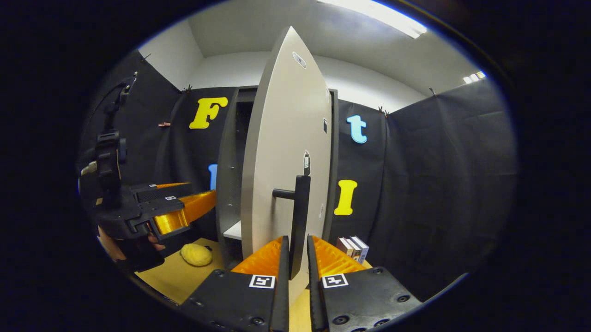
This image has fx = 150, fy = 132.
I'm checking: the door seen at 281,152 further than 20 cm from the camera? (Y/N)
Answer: N.
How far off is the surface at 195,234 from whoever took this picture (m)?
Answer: Roughly 0.837 m.
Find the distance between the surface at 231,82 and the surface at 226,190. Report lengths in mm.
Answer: Roughly 1254 mm.
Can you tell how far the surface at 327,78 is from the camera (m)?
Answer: Roughly 1.316 m.
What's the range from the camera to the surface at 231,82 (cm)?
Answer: Roughly 108.9 cm.
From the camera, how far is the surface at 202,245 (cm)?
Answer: Roughly 72.2 cm.
